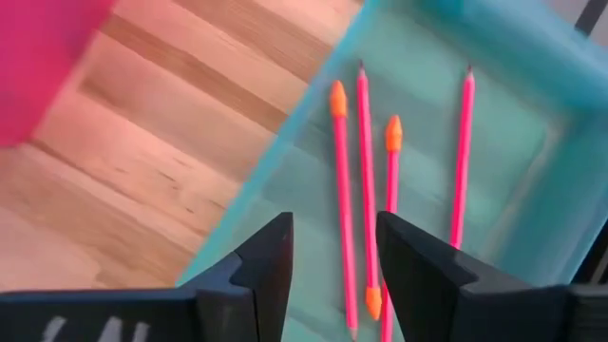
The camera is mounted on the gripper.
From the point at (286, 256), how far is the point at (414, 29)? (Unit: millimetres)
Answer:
My estimate is 215 millimetres.
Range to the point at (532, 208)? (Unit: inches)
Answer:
9.4 inches or so.
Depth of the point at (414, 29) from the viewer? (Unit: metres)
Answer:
It's 0.233 metres away.
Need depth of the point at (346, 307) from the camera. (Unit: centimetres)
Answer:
It's 22.9 centimetres away.
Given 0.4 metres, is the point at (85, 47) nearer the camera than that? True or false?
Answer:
True.
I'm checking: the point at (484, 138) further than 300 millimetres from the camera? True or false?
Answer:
False.
